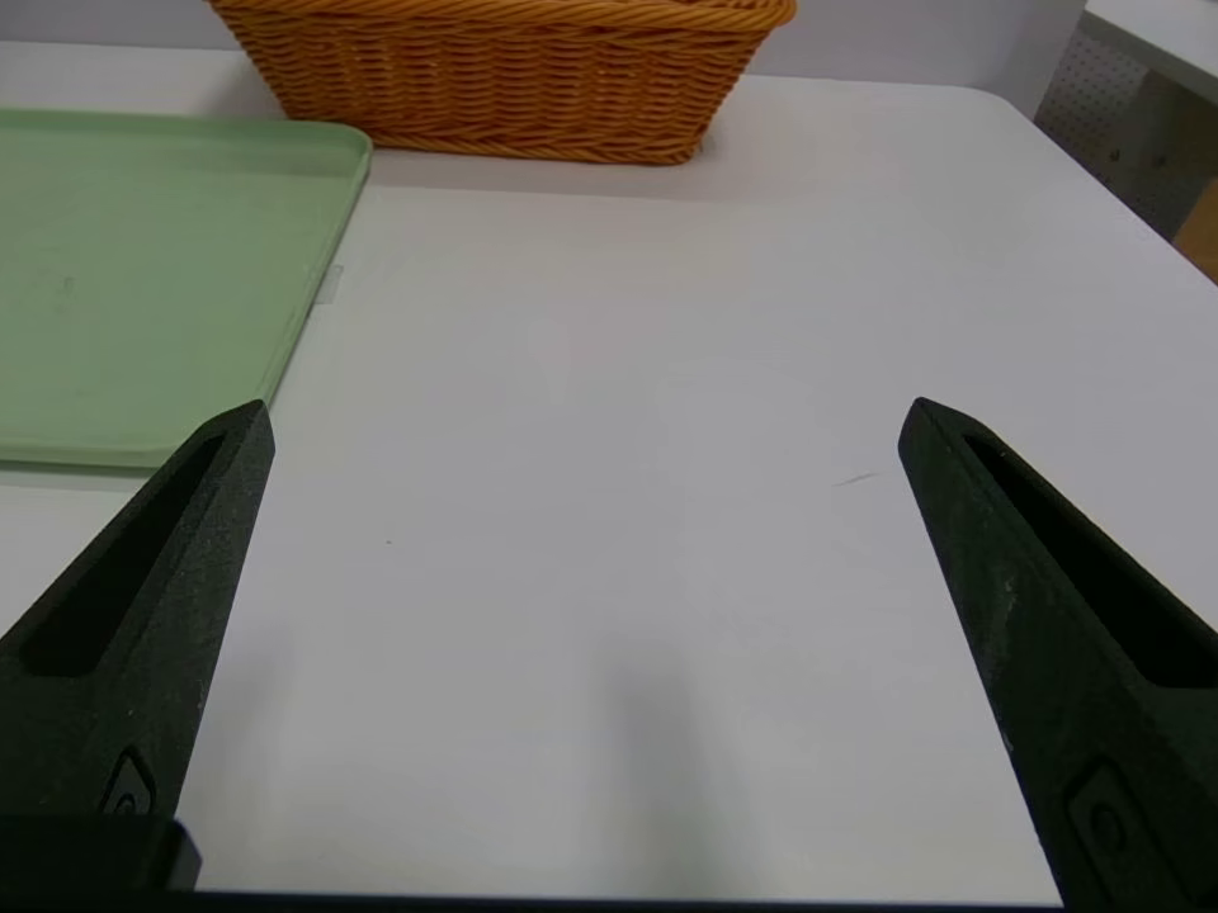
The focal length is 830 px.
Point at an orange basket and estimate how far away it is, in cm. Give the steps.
Position in the image: (588, 80)
Edge pixels: (267, 81), (735, 81)
Apparent size = 735 - 267 = 468 px
Actual size ≈ 24.0 cm
Distance = focal length · actual size / apparent size = 830 · 24.0 / 468 = 42.6 cm
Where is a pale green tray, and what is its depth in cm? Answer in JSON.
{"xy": [6, 283], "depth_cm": 33.9}
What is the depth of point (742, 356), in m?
0.32
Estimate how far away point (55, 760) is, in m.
0.06
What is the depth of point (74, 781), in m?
0.06
